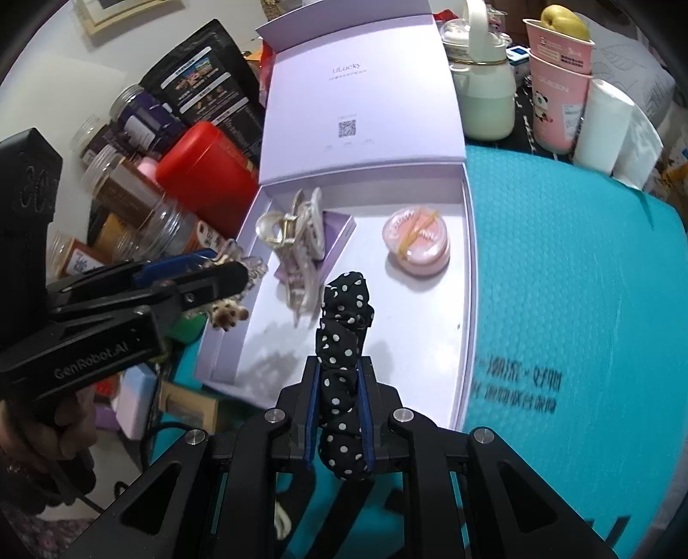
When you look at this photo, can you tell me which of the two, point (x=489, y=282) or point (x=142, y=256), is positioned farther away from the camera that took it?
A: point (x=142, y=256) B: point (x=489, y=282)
A

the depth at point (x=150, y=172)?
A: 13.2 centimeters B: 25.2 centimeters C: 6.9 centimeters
B

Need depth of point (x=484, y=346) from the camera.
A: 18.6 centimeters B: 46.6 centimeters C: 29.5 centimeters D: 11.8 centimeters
A

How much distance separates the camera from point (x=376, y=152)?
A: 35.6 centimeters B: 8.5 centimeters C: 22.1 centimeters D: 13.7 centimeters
C

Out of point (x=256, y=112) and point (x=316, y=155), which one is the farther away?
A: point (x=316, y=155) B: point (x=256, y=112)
B

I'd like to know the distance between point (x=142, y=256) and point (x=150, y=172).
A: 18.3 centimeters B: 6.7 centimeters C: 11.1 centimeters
C

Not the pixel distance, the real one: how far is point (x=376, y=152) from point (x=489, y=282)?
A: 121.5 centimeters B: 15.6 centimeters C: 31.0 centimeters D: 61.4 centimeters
B

